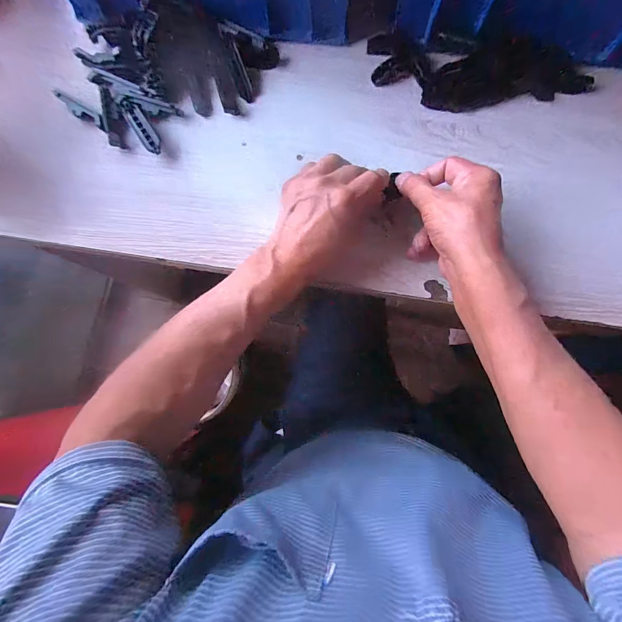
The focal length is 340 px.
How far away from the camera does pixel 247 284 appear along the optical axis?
30.9 cm

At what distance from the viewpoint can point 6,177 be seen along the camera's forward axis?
430 mm

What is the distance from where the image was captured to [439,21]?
1.170 feet

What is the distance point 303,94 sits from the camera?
15.27 inches

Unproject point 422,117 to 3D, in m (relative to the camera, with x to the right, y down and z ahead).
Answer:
(0.126, -0.219, 0.381)

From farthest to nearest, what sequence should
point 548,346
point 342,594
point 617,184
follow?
point 617,184 > point 548,346 > point 342,594

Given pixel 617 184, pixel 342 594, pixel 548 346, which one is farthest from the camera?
pixel 617 184

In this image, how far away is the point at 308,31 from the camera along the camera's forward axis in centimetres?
38.5

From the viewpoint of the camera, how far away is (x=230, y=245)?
37.5cm

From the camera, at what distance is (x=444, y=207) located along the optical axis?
0.28 metres

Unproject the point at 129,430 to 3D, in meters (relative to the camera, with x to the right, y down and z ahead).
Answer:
(-0.150, 0.099, 0.278)

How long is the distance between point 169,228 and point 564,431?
40.6 centimetres

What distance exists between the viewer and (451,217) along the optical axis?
0.28m

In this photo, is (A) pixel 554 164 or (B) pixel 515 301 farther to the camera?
(A) pixel 554 164

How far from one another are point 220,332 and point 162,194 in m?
0.20

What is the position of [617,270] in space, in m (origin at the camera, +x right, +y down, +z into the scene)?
(0.325, -0.043, 0.357)

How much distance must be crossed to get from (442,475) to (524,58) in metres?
0.44

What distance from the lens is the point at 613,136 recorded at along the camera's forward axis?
381 mm

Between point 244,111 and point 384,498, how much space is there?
42.7cm

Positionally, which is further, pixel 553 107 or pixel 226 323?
pixel 553 107

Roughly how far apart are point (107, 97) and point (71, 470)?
38.7 cm

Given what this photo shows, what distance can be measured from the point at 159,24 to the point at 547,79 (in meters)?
0.43
